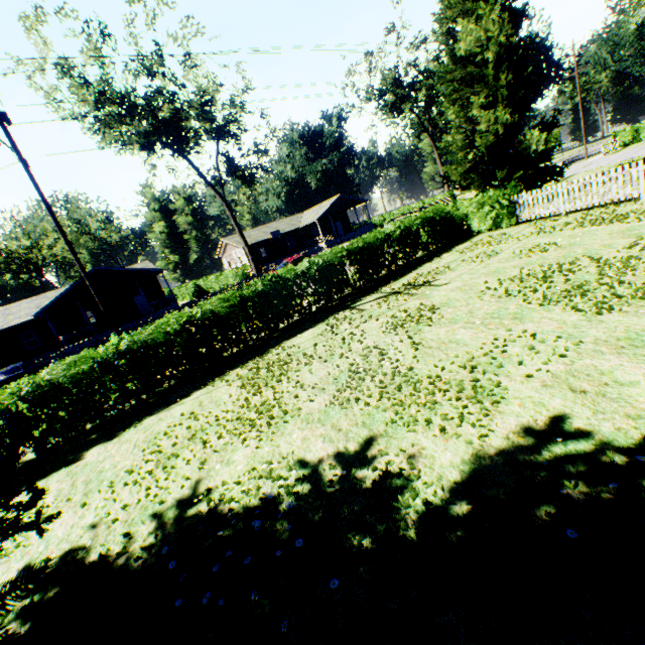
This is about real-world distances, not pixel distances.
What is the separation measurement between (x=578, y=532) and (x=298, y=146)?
73.2 metres

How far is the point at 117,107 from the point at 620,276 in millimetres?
34495

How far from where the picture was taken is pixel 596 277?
6949 millimetres

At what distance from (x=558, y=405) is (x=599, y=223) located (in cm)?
1034

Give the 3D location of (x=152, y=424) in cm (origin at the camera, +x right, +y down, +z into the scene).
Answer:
(-421, 254, 800)

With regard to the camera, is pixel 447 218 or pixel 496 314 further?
pixel 447 218

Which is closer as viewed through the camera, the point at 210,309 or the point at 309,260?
the point at 210,309

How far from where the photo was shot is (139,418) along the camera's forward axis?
8.71 metres

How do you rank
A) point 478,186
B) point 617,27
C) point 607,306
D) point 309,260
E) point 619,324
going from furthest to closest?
1. point 617,27
2. point 478,186
3. point 309,260
4. point 607,306
5. point 619,324

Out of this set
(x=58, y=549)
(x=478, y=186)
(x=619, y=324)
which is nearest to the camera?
(x=58, y=549)

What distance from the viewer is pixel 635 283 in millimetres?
6238

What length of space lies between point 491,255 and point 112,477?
12895 mm

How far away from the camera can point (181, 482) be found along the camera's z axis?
5.28 m

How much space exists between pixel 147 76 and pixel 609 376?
29665 millimetres

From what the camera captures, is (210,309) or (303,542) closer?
(303,542)

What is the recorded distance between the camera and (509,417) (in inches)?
162

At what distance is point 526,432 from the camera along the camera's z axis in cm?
380

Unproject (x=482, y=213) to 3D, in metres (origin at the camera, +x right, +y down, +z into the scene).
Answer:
(7.98, -5.46, 16.11)

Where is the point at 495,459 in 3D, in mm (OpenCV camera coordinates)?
(1936, 1530, 3613)

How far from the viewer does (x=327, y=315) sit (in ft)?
39.4

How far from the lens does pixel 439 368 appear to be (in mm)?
5816

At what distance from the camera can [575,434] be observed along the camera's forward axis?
11.6ft

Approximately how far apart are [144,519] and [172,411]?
12.7ft
